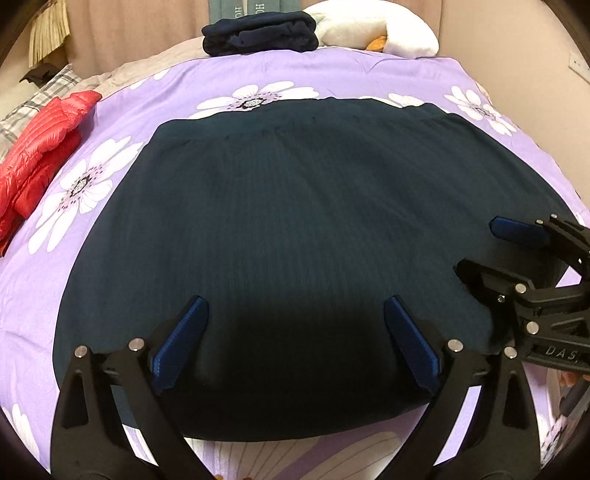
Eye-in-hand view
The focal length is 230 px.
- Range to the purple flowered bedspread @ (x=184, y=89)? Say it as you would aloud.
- Forty-one centimetres.
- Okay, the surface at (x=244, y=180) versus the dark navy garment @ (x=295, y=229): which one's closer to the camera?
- The dark navy garment @ (x=295, y=229).
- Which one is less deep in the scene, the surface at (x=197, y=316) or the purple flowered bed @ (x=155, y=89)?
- The surface at (x=197, y=316).
